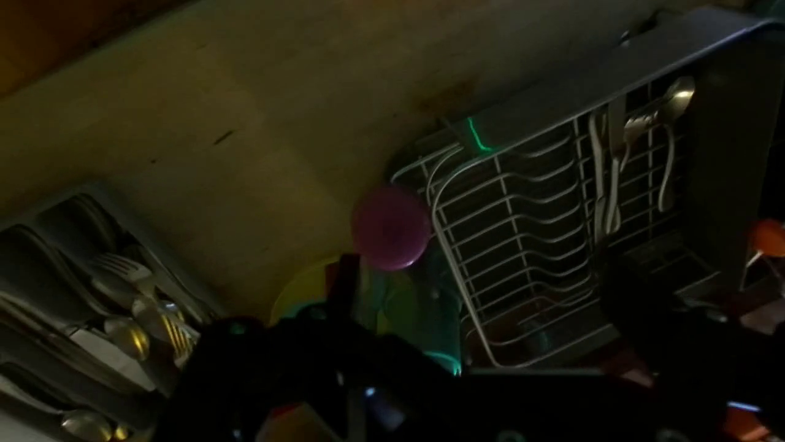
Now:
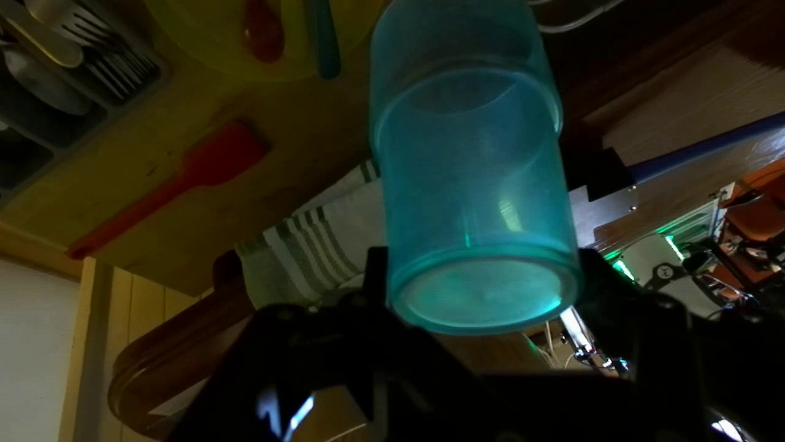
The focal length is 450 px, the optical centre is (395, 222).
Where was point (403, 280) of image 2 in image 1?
moved
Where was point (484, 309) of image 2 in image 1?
out of view
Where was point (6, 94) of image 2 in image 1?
[167, 374]
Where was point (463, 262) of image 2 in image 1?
moved
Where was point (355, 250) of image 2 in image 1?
out of view
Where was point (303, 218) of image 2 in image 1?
out of view
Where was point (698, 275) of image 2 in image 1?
out of view
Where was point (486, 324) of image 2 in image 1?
out of view
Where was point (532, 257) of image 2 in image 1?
moved
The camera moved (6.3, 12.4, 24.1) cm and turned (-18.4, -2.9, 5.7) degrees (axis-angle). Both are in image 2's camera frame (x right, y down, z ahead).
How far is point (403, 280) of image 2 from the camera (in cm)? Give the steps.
In image 1: it moved, so can't triangulate
Depth by eye ≈ 14.1 cm
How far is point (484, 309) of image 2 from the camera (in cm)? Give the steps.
In image 1: out of view, so can't triangulate
Depth by eye ≈ 15.5 cm
